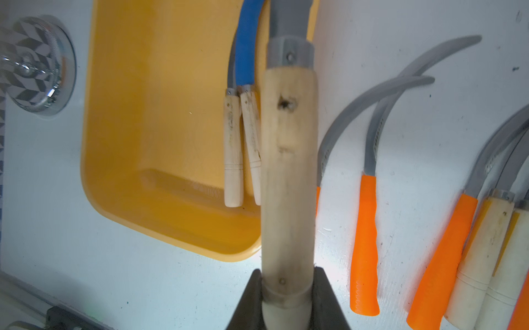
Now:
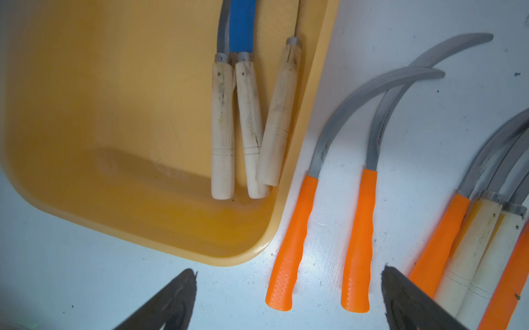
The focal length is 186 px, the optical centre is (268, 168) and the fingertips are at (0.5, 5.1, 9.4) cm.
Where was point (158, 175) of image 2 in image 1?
[185, 188]
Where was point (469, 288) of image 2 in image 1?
[488, 293]
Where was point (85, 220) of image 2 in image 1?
[137, 226]
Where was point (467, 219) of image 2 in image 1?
[477, 219]
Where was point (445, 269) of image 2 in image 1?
[458, 273]
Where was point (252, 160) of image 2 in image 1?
[256, 172]
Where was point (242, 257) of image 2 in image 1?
[244, 254]
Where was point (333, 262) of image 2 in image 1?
[341, 265]
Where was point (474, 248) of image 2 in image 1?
[486, 250]
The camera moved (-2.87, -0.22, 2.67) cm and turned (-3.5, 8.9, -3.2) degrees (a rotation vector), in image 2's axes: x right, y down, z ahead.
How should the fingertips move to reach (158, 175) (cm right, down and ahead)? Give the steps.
Same point in image 1: (185, 188)
Lens distortion: small, but non-square pixels can throw off triangulation
Depth by eye ~ 21.2 cm
Right of the camera ~ -12.7 cm
Down from the camera ~ 0.7 cm
Offset = (right, down, depth) - fingertips = (-12.7, 0.7, 21.2) - (0.5, 5.1, 9.4) = (-13.2, -4.4, 11.8) cm
Would closing now pinch that exact spot? no
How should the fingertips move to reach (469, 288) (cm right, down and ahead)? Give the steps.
Same point in image 1: (488, 293)
Lens distortion: small
Without the rotation = (488, 293) rotated by (3.5, -8.9, 3.2) degrees = (418, 270)
Shift in x = 418 - 469 = -51 px
Pixels from centre = 418 - 268 = 150 px
Depth = (focal length * move right - pixels from centre * move ahead) / shift = (186 * (-2.87) - 150 * 2.67) / (-51) = (-533.82 - 400.5) / (-51) = -934.32 / (-51) = 18.3 cm
Right of the camera ~ 19.9 cm
Down from the camera ~ 11.1 cm
Offset = (right, down, depth) - fingertips = (19.9, 11.1, 18.3) - (0.5, 5.1, 9.4) = (19.4, 6.0, 8.9) cm
Would closing now pinch that exact spot? no
